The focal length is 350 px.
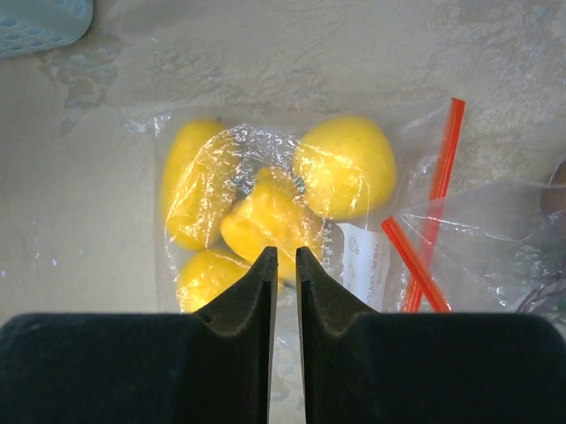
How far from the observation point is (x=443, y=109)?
0.970 feet

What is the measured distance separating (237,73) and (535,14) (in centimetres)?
25.0

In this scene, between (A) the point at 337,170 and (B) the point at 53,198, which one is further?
(B) the point at 53,198

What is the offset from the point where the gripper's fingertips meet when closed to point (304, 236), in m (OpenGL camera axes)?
(0.013, 0.001, -0.121)

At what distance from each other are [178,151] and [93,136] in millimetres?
143

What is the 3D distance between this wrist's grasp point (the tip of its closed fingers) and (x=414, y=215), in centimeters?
12.0

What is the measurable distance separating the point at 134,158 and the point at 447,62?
0.30 m

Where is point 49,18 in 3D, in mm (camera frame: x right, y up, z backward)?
(-200, 166, -287)

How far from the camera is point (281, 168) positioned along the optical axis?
0.28m

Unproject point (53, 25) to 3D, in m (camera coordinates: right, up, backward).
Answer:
(-0.203, 0.165, -0.296)

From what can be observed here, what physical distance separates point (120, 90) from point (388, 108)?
25.7 centimetres

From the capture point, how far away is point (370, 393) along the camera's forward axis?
34 millimetres

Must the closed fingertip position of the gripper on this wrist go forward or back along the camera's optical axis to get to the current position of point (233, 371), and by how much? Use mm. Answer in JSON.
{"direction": "back", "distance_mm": 96}

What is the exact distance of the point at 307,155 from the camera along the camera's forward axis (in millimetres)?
251

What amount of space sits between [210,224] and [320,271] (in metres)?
0.19

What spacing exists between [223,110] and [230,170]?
0.274 feet

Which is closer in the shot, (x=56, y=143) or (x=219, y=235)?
(x=219, y=235)

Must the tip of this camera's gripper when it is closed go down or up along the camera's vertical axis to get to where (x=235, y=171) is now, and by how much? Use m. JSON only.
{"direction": "up", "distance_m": 0.051}

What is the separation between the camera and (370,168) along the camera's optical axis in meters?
0.24

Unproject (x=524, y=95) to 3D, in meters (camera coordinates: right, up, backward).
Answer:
(0.196, 0.100, -0.284)

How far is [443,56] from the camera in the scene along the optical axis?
28.9 centimetres

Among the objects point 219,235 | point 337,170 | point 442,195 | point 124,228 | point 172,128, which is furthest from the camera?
point 124,228

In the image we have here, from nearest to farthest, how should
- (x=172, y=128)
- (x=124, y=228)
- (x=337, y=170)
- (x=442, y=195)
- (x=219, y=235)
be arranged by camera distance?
(x=337, y=170) < (x=442, y=195) < (x=219, y=235) < (x=172, y=128) < (x=124, y=228)

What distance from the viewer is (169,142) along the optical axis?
13.36 inches

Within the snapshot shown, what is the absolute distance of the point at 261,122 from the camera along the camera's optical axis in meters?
0.32

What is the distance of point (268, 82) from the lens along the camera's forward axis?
31.6 centimetres
